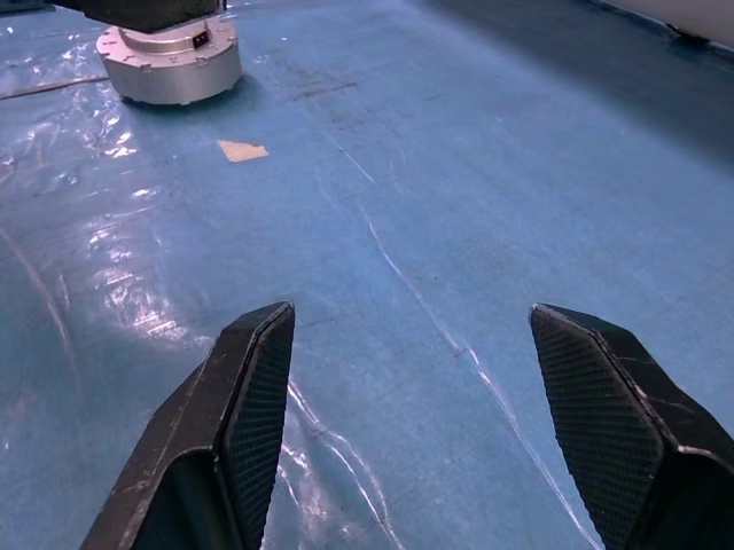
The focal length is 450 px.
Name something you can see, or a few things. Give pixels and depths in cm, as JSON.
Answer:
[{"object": "small tan scrap", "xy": [242, 150], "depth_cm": 29.9}, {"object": "silver can", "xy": [170, 60], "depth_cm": 29.8}]

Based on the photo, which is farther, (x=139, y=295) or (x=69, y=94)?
(x=69, y=94)

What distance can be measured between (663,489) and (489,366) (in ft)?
0.44

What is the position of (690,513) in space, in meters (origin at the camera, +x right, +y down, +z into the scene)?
(0.044, 0.032, 0.060)

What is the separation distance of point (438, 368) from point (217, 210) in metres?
0.15

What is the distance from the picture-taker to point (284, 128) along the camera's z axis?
32.0cm

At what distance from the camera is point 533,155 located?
312mm

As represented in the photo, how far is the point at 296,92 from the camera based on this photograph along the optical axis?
1.171 feet

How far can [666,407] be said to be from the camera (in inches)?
2.53

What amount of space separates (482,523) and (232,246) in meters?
0.17

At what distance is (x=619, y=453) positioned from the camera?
0.07 meters

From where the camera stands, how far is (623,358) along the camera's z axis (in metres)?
0.07

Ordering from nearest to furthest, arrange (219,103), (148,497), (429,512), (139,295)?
(148,497)
(429,512)
(139,295)
(219,103)

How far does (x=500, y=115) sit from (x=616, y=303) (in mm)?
187

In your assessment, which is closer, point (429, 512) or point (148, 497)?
point (148, 497)

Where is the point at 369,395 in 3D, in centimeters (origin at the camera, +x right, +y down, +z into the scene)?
(0.4, 4.8, 18.3)

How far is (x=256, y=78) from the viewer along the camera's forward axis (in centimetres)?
37.1

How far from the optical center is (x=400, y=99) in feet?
1.17
